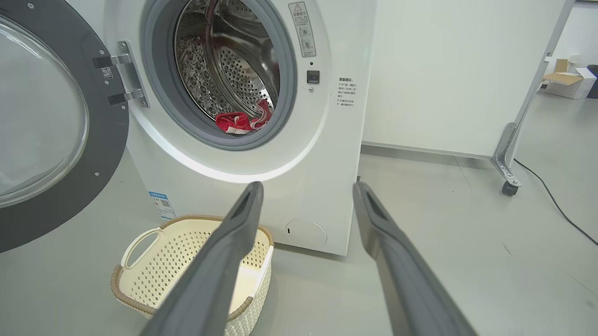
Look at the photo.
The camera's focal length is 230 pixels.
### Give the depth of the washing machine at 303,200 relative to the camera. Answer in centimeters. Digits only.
50.0

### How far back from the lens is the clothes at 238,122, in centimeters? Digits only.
53.9

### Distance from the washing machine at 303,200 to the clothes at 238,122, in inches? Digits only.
9.3

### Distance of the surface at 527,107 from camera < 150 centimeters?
yes

